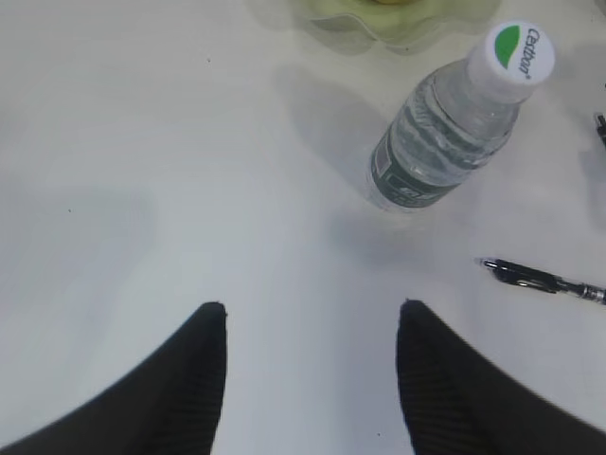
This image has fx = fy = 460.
<question>Exercise: find the lateral displacement from the fingertips to the cap. (Unit: cm) Count left as positive.</question>
<answer>-8</answer>
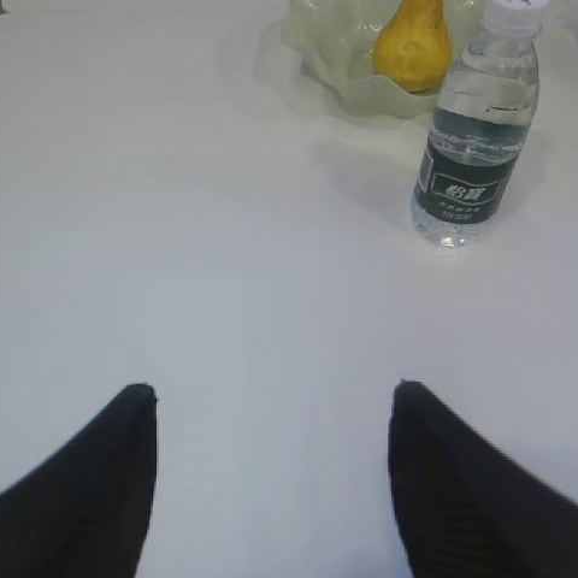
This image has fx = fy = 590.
<question>Exercise: find the lateral displacement from the fingertips to the cap. (Unit: cm) Count left as positive.</question>
<answer>-13</answer>
